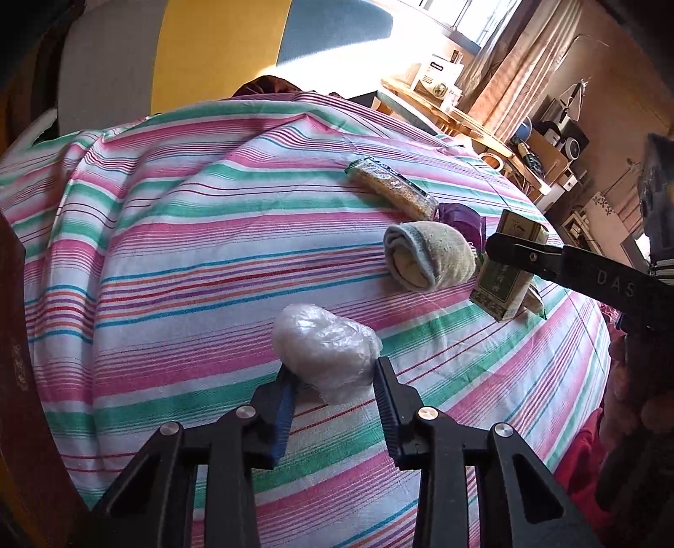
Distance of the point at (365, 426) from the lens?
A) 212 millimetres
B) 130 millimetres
B)
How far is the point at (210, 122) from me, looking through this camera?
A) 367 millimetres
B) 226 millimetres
B)
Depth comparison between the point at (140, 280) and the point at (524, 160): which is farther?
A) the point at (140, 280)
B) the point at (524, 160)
B)
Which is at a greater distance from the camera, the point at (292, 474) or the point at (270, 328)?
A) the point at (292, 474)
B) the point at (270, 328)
B)
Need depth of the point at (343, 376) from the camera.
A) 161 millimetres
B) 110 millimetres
B)
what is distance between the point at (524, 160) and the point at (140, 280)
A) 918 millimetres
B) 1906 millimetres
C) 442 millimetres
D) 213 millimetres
B)
